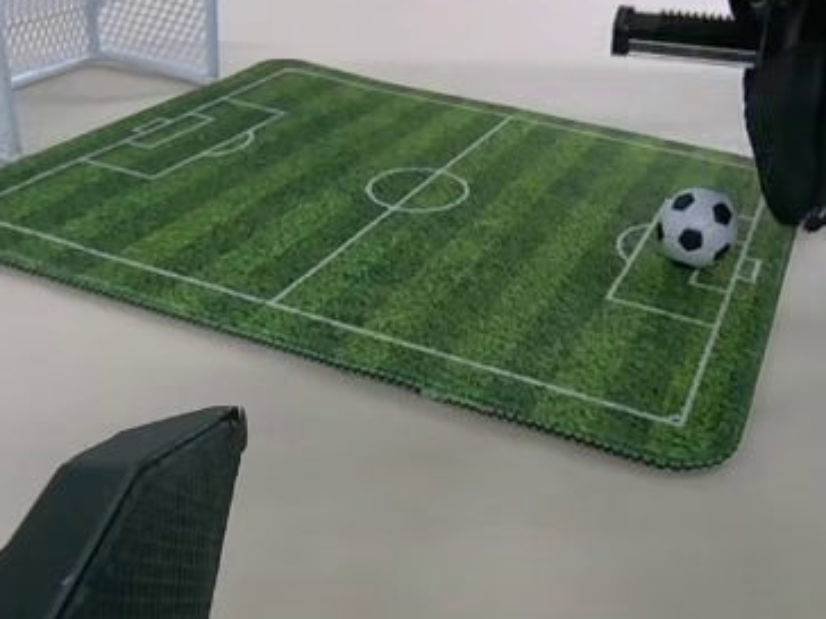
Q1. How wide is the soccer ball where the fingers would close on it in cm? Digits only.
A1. 2.1

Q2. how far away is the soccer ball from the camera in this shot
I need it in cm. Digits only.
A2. 24.3

